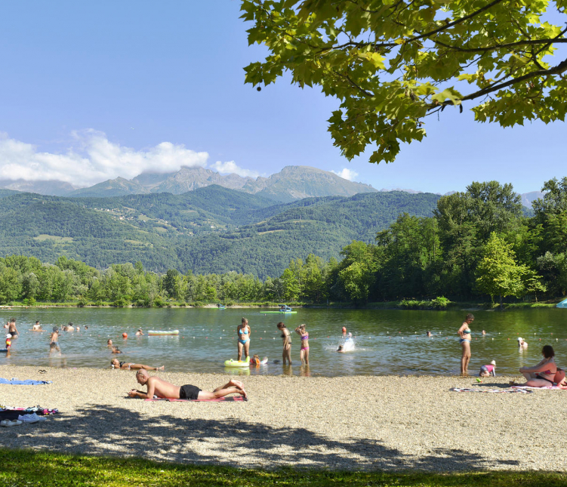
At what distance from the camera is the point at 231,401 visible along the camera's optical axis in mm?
13372

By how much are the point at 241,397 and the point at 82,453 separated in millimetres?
6791

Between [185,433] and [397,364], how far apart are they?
1588cm

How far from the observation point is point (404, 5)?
4.71 meters

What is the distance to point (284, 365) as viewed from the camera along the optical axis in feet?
72.4

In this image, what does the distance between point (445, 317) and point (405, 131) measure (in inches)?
2313

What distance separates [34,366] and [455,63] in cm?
2511

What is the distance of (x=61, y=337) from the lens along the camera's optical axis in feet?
133

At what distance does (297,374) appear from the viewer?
20044 millimetres

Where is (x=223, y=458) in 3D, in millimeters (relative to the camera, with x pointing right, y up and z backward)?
(-981, -3496, -7387)

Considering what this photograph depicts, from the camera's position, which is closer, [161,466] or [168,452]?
[161,466]

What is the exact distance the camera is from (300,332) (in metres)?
21.3

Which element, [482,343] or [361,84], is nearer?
[361,84]

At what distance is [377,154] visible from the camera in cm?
641

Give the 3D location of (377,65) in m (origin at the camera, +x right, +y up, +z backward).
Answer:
(1.15, 2.17, -5.55)

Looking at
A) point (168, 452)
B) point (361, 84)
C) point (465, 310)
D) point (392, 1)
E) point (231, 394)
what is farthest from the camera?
point (465, 310)

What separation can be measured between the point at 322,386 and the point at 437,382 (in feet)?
14.0

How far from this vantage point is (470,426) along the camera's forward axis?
10.1 meters

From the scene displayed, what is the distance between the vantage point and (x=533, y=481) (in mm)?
5800

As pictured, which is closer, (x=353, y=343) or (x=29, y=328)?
(x=353, y=343)

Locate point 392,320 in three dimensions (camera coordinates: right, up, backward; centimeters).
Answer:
(1416, -997, -5893)

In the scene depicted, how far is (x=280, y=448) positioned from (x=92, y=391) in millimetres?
9600

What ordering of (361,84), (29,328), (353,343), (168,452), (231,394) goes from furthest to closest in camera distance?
1. (29,328)
2. (353,343)
3. (231,394)
4. (168,452)
5. (361,84)
